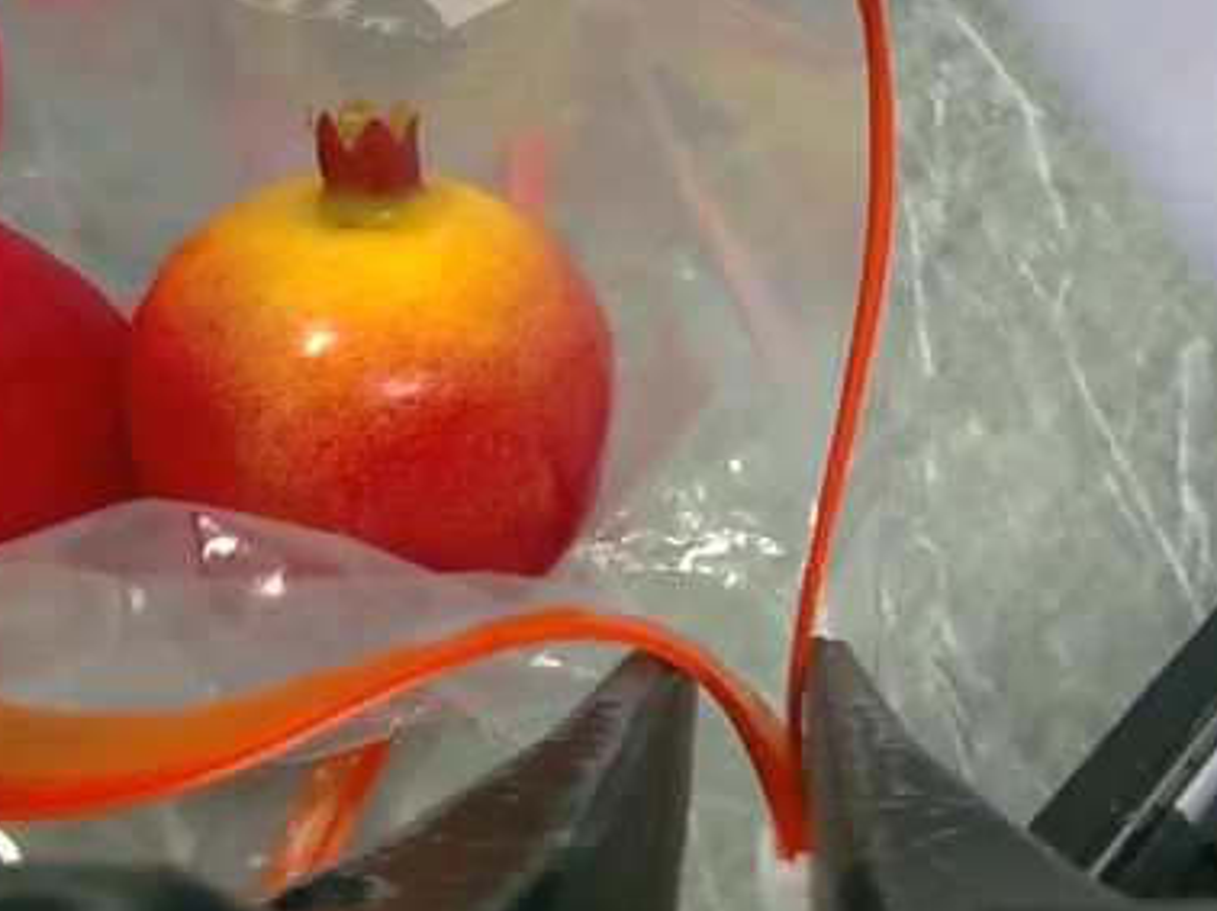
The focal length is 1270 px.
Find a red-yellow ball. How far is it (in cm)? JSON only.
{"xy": [368, 368], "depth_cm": 16.4}
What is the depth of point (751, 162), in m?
0.46
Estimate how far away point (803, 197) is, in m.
0.47
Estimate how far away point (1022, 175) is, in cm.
54.1
